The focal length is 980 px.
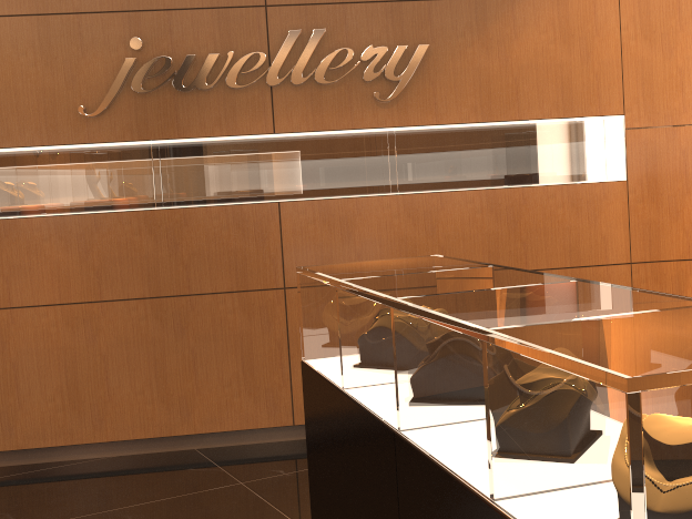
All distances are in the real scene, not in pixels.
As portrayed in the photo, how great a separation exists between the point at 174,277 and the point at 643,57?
124 inches

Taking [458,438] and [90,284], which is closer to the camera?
[458,438]

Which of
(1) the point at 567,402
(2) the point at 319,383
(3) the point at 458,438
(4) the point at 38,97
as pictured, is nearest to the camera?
(1) the point at 567,402

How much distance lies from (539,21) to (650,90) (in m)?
0.81

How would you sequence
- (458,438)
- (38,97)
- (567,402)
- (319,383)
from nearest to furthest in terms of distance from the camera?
(567,402)
(458,438)
(319,383)
(38,97)

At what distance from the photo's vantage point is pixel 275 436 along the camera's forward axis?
6012 mm

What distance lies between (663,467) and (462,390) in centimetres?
72

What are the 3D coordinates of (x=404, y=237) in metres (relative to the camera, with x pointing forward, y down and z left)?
(5.92, -0.13, -0.35)

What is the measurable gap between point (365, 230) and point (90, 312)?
1.68m

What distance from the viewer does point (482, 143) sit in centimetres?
591

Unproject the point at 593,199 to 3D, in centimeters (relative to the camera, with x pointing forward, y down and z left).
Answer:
(598, -37, -153)

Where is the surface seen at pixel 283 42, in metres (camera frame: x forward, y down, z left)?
(5.78, -1.28, 0.37)

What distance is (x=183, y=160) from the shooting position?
228 inches

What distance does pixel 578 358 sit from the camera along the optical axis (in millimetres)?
1686

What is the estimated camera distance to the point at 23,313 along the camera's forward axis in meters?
5.80

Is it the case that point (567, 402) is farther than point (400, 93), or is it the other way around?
point (400, 93)

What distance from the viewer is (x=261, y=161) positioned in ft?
19.1

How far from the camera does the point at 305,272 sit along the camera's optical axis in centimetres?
376

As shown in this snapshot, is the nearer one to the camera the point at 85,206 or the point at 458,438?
the point at 458,438

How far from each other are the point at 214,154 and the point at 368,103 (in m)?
0.96

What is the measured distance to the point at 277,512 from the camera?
472 centimetres

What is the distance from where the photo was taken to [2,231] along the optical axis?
5.75 metres

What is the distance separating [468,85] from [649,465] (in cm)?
456
